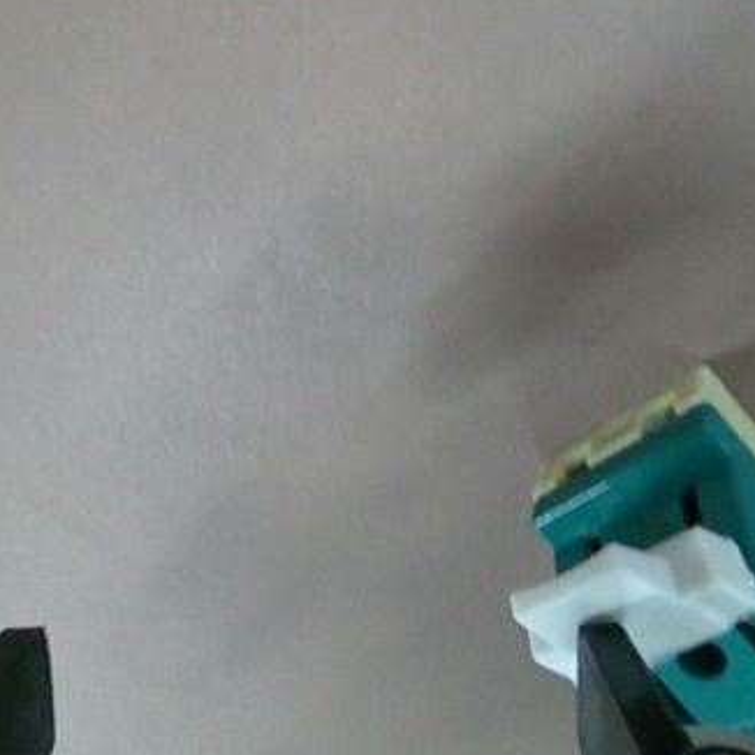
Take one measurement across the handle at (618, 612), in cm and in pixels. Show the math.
Real size ≈ 4.1 cm
Edges: (534, 654), (739, 552)
Size in the image = √((739 - 534)² + (654 - 552)²) = 229 px
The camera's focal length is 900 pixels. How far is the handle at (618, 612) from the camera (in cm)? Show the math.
Distance = focal length × real size / size in the image = 900 × 4.1 / 229 = 16.1 cm
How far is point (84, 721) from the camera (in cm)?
29.9
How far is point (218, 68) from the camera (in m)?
0.20
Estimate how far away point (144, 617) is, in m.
0.27
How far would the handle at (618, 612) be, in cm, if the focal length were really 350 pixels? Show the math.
Distance = focal length × real size / size in the image = 350 × 4.1 / 229 = 6.3 cm
